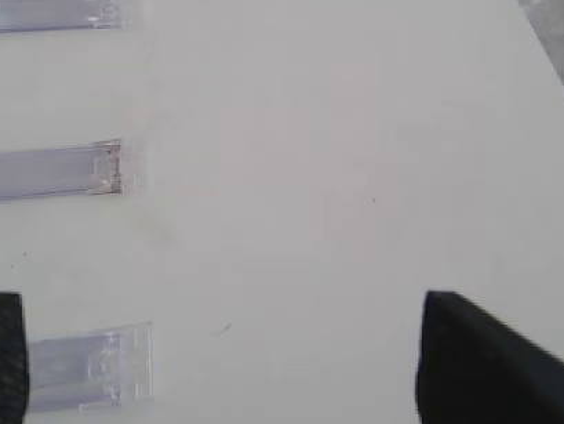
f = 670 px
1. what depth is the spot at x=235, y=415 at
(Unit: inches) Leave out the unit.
12.6
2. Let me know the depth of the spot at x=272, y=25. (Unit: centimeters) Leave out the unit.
48.8
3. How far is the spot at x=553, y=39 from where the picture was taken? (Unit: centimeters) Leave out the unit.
177.0
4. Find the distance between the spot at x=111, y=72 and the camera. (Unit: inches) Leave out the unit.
17.7
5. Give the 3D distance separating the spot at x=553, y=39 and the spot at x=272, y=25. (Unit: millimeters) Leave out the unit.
1486
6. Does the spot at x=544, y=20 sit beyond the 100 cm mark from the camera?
Yes.
